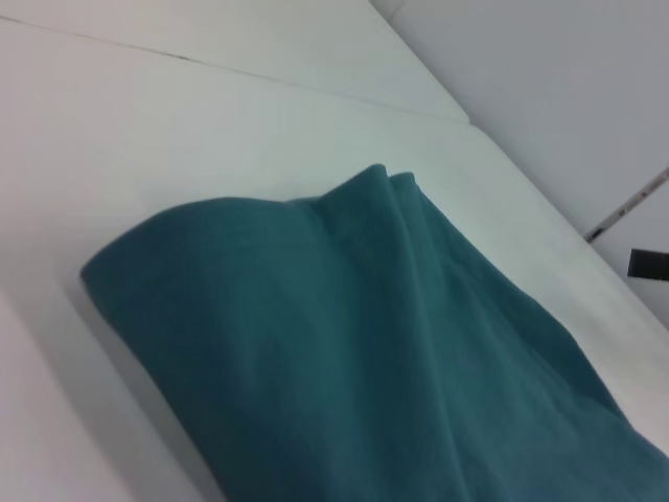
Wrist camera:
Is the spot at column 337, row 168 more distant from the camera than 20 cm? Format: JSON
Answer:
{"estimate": true}
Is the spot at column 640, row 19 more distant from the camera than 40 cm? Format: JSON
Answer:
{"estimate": true}
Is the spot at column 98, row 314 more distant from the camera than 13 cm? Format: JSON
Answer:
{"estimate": true}
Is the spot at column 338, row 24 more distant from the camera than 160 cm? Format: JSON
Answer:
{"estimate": false}
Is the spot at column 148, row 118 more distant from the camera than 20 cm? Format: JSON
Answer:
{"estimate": true}
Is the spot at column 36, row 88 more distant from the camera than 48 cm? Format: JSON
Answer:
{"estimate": false}
